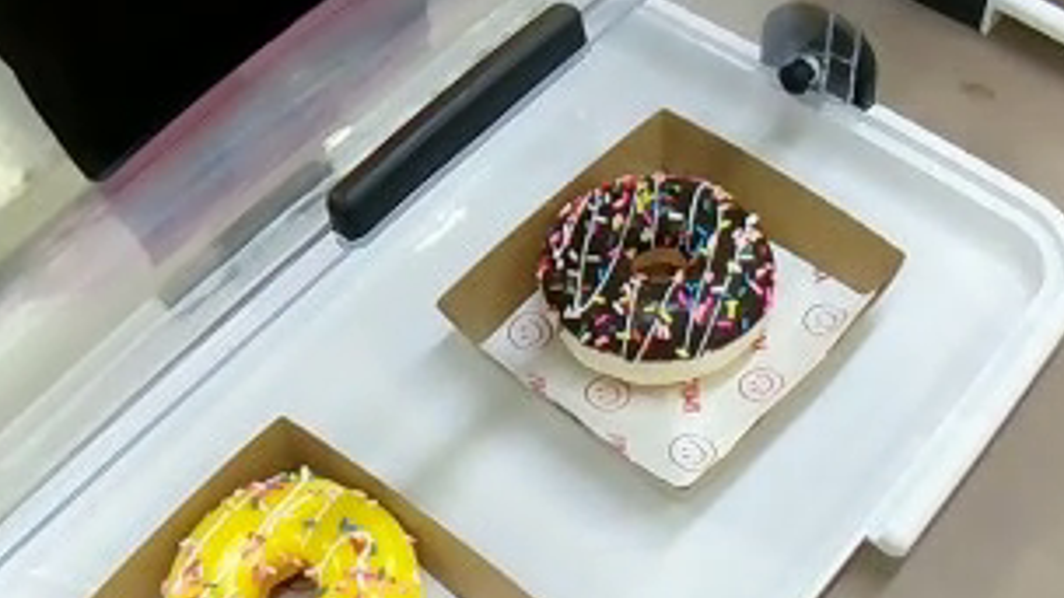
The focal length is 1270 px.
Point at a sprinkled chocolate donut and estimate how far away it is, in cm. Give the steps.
Pixel: (652, 264)
Edges: (540, 278), (771, 278)
Size in pixels = 771 - 540 = 231 px
Real size ≈ 9.0 cm
Depth = focal length · real size / size in pixels = 1270 · 9.0 / 231 = 49.5 cm
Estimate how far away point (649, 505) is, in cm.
47.3
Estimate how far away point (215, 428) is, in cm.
51.0
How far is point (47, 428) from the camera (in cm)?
31.8
